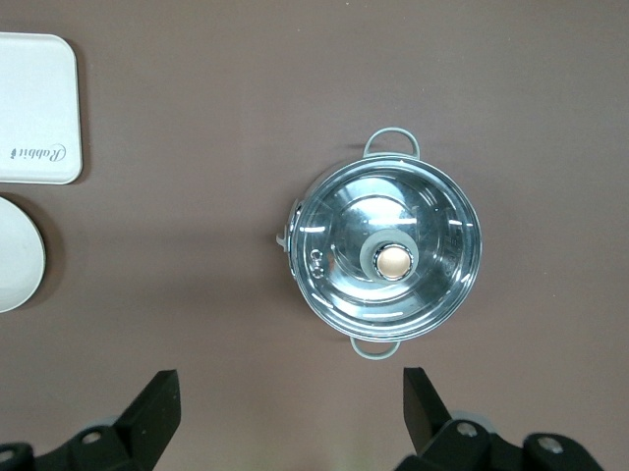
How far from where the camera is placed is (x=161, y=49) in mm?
568

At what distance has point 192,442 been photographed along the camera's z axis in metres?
0.670

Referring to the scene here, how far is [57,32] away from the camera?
1.857ft

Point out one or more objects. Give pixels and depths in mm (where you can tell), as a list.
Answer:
- round cream plate (15, 255): 615 mm
- rectangular tray (34, 109): 580 mm
- glass lid (385, 250)

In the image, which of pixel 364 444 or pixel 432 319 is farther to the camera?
pixel 364 444

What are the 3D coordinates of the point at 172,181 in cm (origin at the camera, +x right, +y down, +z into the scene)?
(-22.8, -8.9, 59.9)

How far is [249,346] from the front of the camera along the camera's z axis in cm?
64.1

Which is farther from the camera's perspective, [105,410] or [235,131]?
[105,410]

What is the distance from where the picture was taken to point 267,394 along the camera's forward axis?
65.5cm

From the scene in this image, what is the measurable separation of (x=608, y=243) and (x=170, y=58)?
74.8 cm

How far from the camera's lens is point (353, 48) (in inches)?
22.27

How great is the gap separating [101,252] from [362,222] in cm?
42.5

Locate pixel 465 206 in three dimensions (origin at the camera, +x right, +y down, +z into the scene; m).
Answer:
(0.182, -0.037, 0.464)

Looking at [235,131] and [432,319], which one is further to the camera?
[235,131]

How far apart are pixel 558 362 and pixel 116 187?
78.7 cm

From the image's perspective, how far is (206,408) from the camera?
2.165 feet

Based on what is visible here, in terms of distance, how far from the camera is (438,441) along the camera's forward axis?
0.100 m

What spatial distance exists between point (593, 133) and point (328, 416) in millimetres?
628
